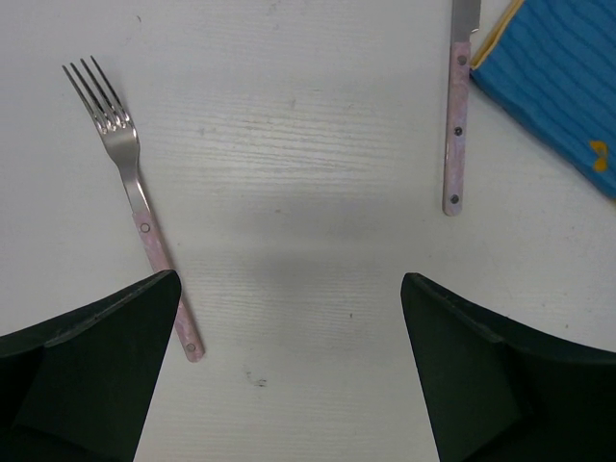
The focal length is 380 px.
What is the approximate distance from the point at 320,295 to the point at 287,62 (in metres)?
0.16

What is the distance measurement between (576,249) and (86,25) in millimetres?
375

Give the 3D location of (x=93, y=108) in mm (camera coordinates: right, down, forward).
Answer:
(-143, -87, 253)

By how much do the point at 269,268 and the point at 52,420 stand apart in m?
0.20

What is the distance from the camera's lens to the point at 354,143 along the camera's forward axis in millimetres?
259

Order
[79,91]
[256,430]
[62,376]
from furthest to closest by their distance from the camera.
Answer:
1. [256,430]
2. [79,91]
3. [62,376]

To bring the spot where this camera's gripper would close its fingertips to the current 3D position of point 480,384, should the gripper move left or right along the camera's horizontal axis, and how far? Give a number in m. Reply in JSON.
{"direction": "right", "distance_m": 0.045}

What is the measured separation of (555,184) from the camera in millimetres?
264

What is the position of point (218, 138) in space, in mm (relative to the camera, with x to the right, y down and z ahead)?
(-58, -68, 258)

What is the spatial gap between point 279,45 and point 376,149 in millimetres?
95

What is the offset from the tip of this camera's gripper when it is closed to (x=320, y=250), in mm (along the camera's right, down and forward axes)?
(17, -7, 119)

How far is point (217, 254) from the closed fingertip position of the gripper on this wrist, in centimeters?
13.2

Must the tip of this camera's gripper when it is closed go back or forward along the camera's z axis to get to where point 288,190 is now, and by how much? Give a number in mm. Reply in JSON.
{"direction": "forward", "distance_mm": 113}

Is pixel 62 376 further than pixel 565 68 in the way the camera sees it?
No

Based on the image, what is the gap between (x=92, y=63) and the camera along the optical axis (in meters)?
0.25

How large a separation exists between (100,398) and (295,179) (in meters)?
0.19

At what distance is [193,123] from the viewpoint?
0.26 m

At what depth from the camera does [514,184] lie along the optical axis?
0.864 ft

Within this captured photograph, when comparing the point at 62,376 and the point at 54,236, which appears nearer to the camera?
the point at 62,376

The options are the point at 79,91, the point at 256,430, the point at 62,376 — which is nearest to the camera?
the point at 62,376

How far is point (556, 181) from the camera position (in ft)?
0.86

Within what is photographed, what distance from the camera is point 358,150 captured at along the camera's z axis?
0.852 ft

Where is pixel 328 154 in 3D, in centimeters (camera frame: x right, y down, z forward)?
(1.7, -5.7, 26.0)

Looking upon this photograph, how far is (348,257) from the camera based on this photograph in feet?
0.89

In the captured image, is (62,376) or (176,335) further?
(176,335)

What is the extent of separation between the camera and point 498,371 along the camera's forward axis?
0.08 m

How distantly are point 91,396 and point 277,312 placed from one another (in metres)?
0.19
